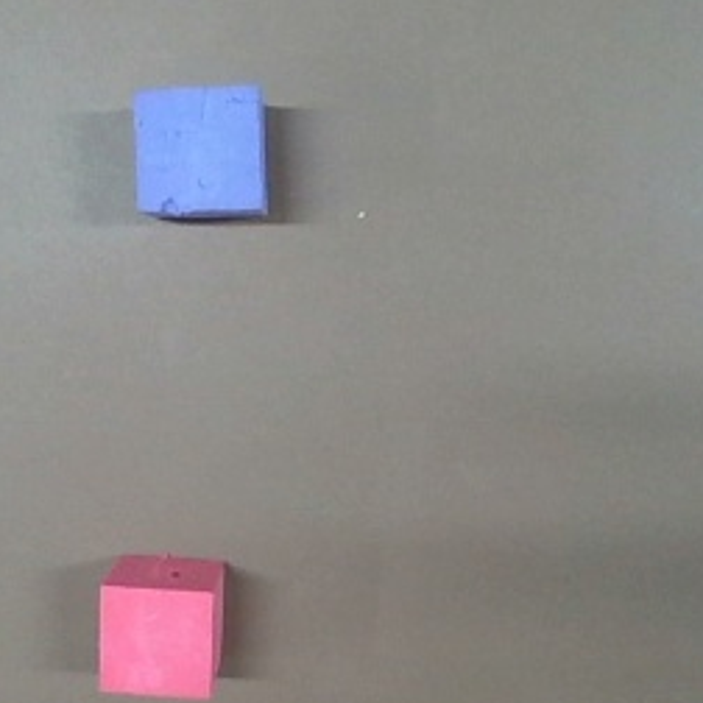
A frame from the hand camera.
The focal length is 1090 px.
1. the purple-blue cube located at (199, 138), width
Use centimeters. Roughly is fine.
It's about 6 cm across.
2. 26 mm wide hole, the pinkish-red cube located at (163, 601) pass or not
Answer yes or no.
no
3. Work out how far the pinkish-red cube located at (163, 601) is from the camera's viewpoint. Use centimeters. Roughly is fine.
I'd estimate 56 cm.
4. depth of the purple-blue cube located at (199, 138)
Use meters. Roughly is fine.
I'd say 0.52 m.
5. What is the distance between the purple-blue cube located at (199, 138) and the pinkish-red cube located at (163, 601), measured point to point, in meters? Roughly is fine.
0.23 m or so.
